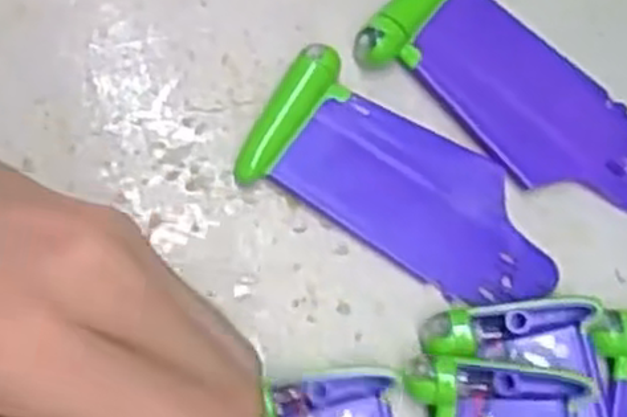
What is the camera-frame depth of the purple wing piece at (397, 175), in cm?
25.1
